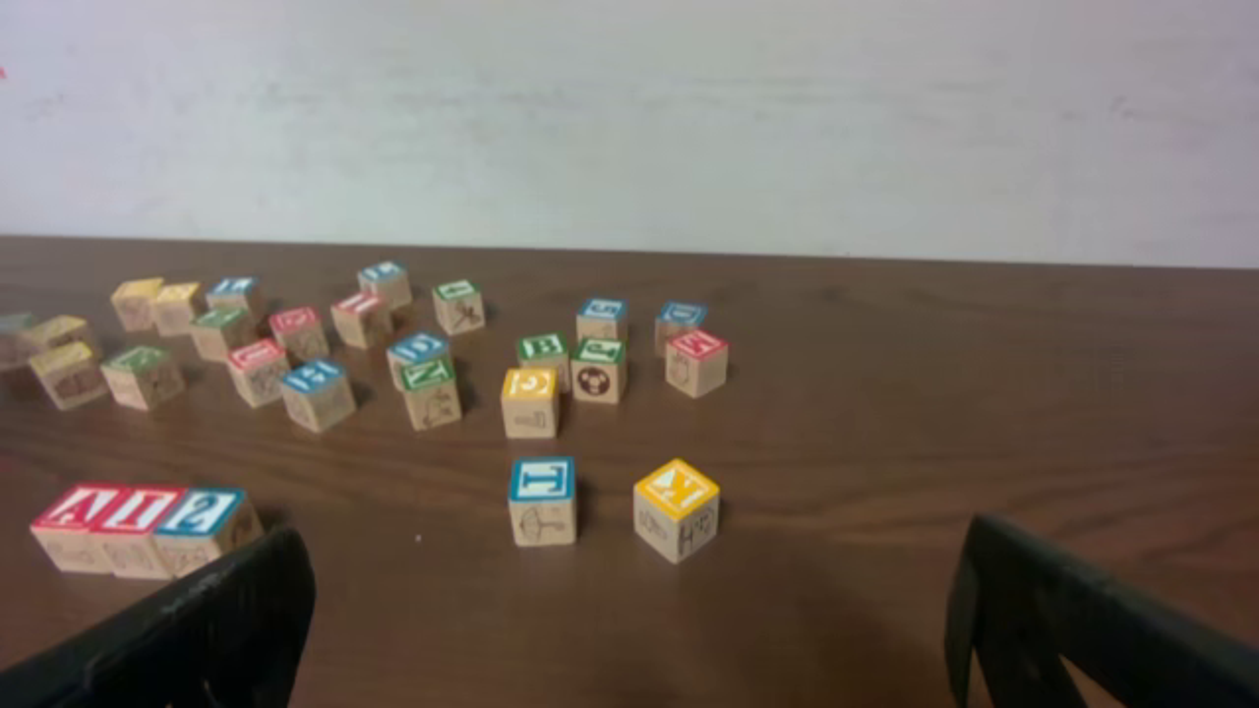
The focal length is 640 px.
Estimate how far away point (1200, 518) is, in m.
0.318
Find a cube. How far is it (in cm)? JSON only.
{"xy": [675, 492], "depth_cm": 30.0}
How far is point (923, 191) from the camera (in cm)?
56.5
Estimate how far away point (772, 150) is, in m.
0.562
